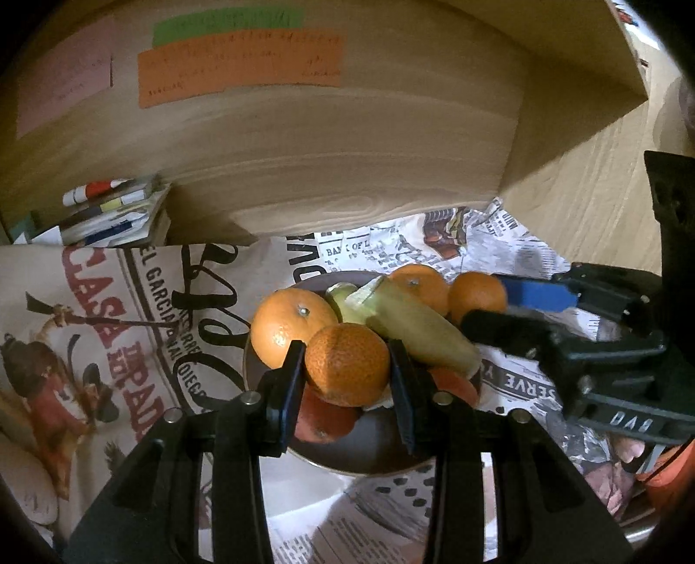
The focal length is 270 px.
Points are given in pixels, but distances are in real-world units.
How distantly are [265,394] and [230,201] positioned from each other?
0.242m

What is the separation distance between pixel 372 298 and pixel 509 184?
0.383 meters

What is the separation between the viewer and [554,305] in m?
0.119

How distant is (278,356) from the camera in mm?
169

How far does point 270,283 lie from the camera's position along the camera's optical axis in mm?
287

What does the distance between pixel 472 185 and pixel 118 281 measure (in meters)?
0.471

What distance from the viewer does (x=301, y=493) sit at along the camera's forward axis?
134 mm

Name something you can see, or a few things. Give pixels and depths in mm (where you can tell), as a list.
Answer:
- large orange (291,327): 172 mm
- printed bag (108,326)
- dark bowl (360,455): 149 mm
- yellow-green banana (416,329): 179 mm
- wooden cabinet wall (347,152): 281 mm

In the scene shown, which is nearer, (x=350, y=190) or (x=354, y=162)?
(x=354, y=162)

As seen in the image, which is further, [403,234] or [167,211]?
[403,234]

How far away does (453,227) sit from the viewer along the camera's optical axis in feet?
1.368

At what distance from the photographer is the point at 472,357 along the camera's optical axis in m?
0.182

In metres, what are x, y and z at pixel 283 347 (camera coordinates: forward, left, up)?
(0.168, 0.042, -0.044)

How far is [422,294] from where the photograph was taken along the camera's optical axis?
21.4 cm

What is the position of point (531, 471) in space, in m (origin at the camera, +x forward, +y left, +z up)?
(0.042, -0.046, -0.048)

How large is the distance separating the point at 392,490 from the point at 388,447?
0.034 metres

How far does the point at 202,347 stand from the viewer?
0.214 meters

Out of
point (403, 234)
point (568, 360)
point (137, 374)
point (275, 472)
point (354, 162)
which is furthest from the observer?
point (403, 234)
